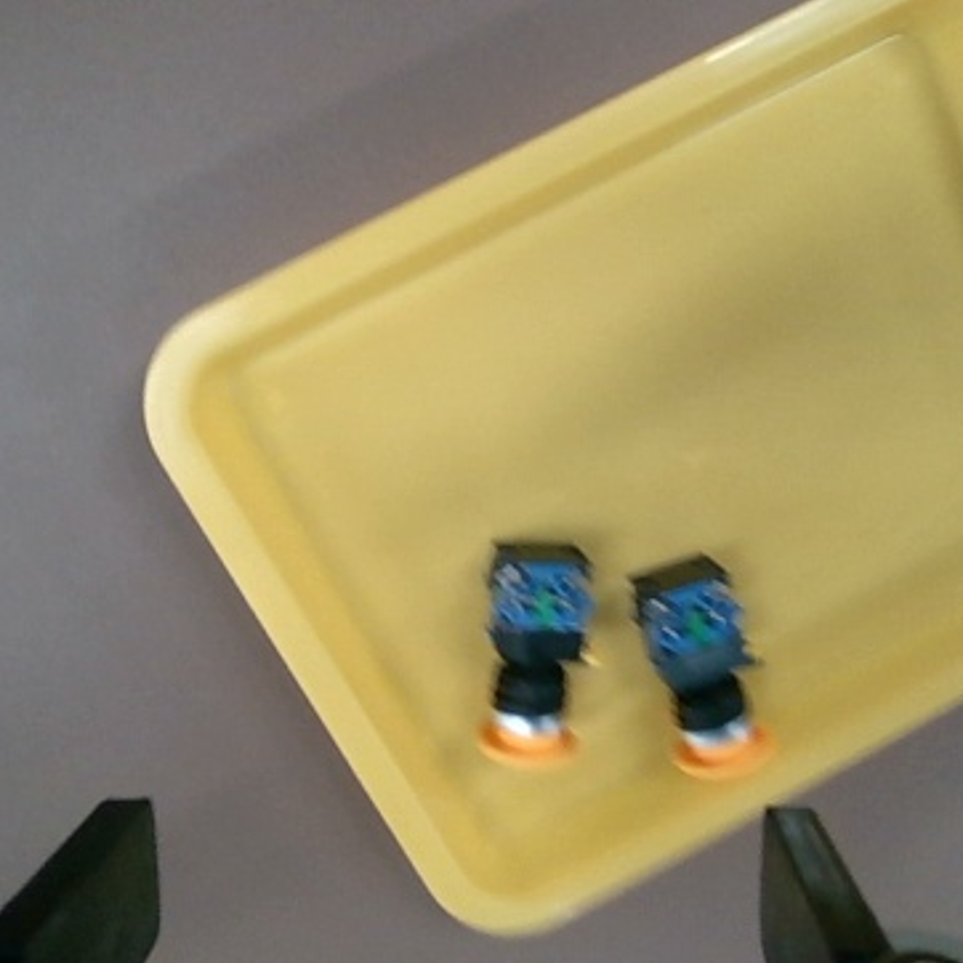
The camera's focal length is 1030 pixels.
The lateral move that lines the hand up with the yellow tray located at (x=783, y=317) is 4.2 in right.
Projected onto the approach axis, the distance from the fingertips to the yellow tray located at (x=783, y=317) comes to 9.5 in.
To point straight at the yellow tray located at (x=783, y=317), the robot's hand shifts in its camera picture up.
